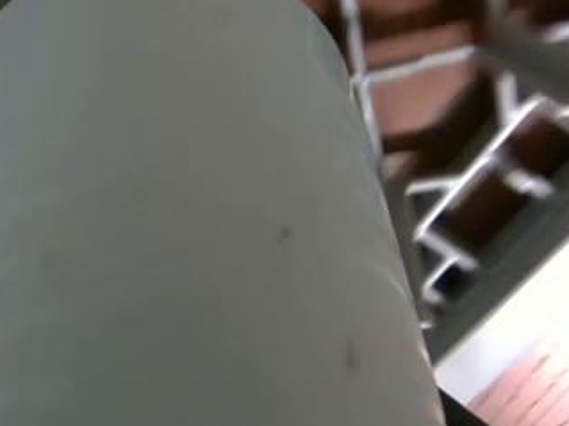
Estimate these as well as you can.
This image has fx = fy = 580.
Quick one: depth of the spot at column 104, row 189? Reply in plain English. 6.4 cm, roughly.
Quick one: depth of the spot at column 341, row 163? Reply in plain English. 8.1 cm, roughly.
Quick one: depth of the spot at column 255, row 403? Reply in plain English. 5.7 cm, roughly.
